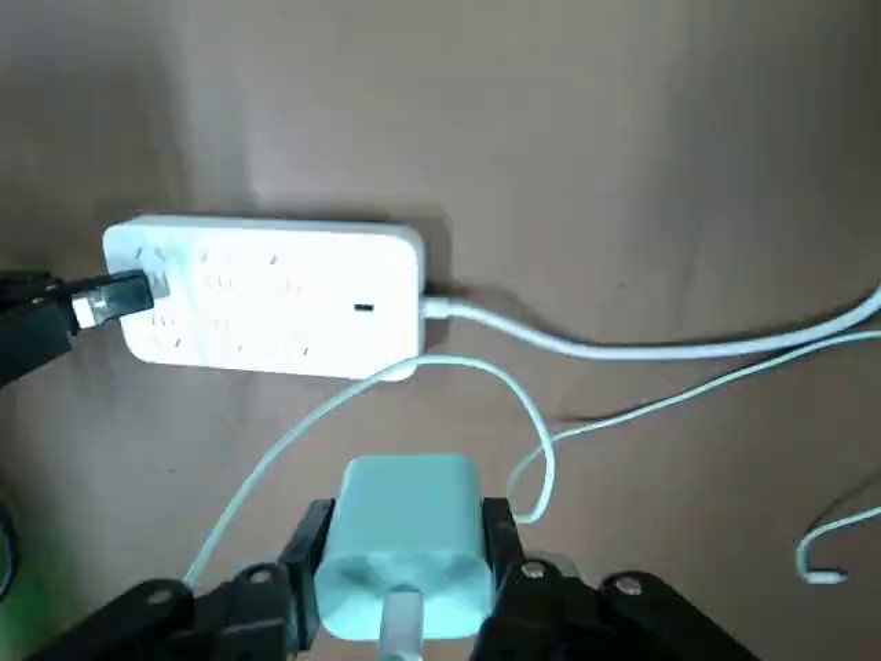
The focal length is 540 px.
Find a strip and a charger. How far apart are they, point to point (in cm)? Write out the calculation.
Strip: at (269, 294), depth ≈ 30.2 cm
Charger: at (406, 523), depth ≈ 12.9 cm
Gap in the image plane ≈ 11.3 cm
Depth gap = 30.2 − 12.9 = 17.3 cm
Total distance = √(gap in the image plane² + depth gap²) = √(11.3² + 17.3²) = 20.7 cm
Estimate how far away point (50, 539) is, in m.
0.44
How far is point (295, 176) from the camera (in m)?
0.30
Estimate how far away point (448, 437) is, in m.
0.36
